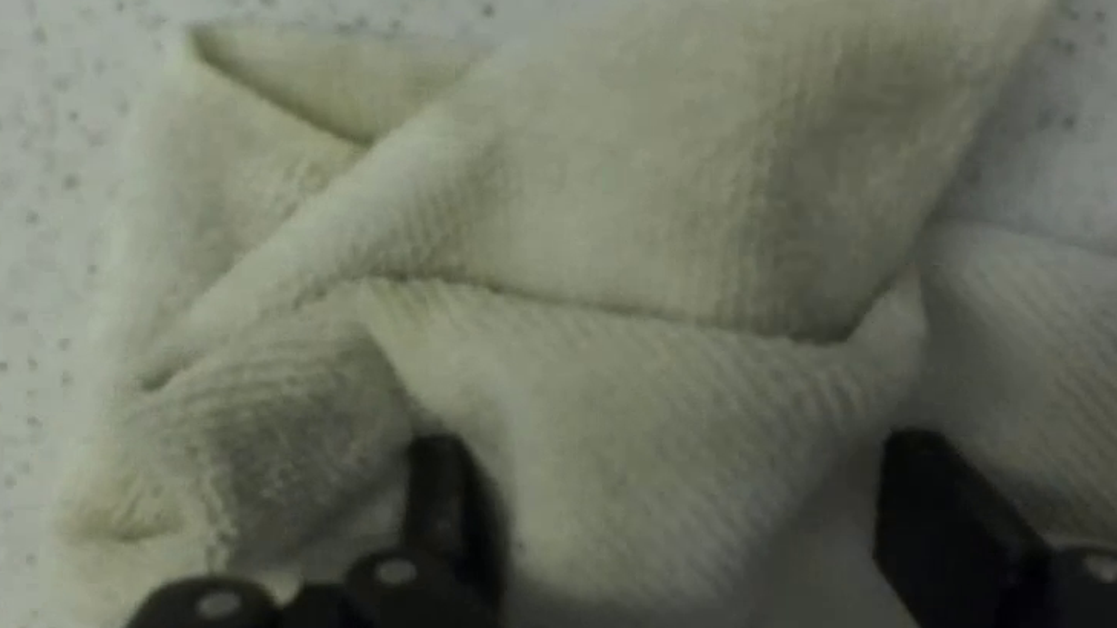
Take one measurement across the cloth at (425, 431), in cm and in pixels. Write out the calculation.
True size ≈ 15.1 cm
Edges: (59, 535), (1072, 249)
Apparent size = √((1072 - 59)² + (535 - 249)²) = 1053 px
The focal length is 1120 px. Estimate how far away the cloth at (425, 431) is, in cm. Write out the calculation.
Depth = focal length × true size / apparent size = 1120 × 15.1 / 1053 = 16.1 cm
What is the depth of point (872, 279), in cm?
15.4
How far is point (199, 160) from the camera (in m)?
0.15
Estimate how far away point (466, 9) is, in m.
0.15
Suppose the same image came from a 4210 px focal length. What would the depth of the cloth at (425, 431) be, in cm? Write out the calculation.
Depth = focal length × true size / apparent size = 4210 × 15.1 / 1053 = 60.4 cm
